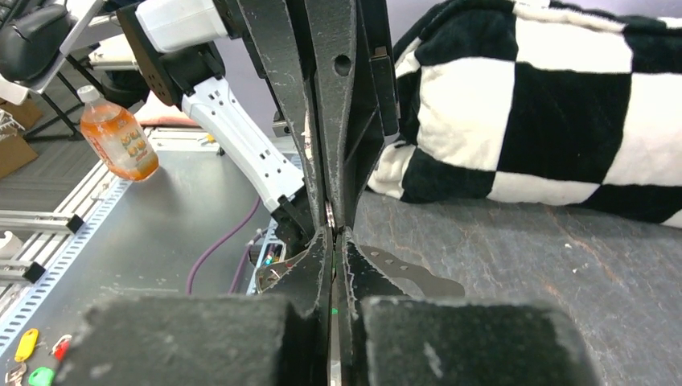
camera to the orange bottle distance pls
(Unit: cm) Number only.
65.0

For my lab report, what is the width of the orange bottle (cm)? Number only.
9.8

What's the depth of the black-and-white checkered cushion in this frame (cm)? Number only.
47.0

